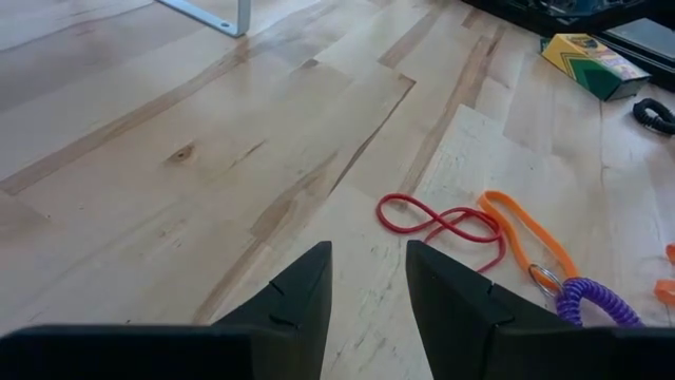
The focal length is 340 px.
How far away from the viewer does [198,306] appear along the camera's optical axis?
147mm

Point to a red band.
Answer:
(438, 221)

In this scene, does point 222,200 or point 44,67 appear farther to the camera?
point 44,67

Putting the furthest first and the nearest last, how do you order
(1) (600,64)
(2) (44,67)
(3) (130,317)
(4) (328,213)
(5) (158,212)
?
1. (1) (600,64)
2. (2) (44,67)
3. (4) (328,213)
4. (5) (158,212)
5. (3) (130,317)

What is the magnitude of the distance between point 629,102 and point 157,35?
0.497 metres

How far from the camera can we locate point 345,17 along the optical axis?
0.368 meters

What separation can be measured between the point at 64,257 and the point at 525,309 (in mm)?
176

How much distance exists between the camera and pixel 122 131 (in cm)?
19.8

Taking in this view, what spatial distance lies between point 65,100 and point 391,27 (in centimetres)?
30.9

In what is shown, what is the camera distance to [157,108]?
0.712 ft

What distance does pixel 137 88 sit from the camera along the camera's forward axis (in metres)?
0.224

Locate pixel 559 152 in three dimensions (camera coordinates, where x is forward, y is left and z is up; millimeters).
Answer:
(291, -188, 35)

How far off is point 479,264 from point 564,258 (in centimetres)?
6.0

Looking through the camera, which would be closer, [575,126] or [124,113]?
[124,113]

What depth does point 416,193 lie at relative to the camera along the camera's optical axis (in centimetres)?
22.0

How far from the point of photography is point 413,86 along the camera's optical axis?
306 mm

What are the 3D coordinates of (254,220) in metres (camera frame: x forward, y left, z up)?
(0.181, 0.045, -0.014)

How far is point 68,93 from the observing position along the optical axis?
0.680 ft
